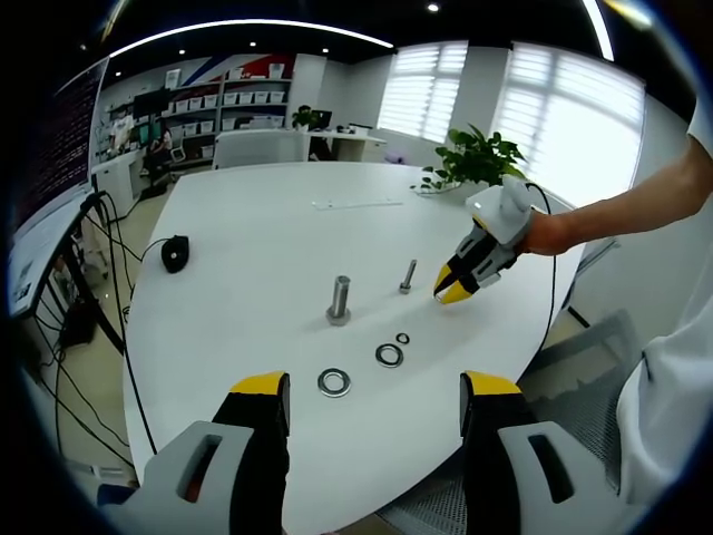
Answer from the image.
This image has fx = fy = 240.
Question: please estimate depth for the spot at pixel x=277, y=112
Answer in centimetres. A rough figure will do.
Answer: 324 centimetres.

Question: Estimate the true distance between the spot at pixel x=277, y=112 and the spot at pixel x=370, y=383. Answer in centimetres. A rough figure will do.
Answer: 450 centimetres.

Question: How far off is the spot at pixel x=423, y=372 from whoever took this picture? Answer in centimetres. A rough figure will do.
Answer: 27 centimetres.

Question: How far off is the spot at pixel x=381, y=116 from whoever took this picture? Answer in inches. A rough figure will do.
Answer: 135 inches.

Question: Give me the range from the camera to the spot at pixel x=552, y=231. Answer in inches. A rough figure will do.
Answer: 9 inches.

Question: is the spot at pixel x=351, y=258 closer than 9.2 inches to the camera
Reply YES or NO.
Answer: NO.

